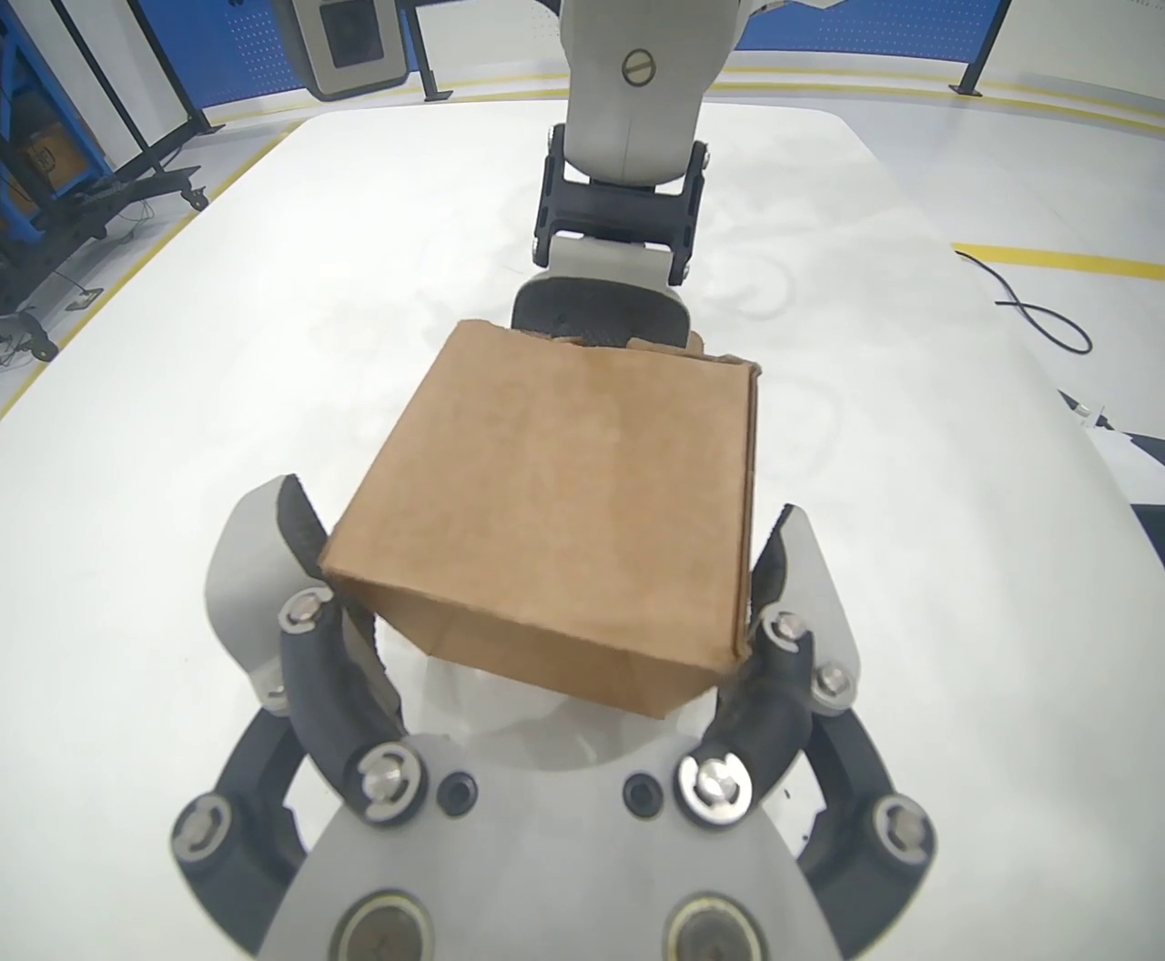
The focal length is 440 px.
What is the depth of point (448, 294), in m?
0.27
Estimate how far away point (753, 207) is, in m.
0.32
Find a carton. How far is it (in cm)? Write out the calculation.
Location: (555, 501)
Endpoints: (359, 486), (747, 547)
Size in the image = √((747 − 359)² + (547 − 486)²) = 393 px
True size ≈ 8.1 cm
Distance from the camera = focal length × true size / size in the image = 440 × 8.1 / 393 = 9.1 cm
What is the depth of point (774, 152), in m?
0.37
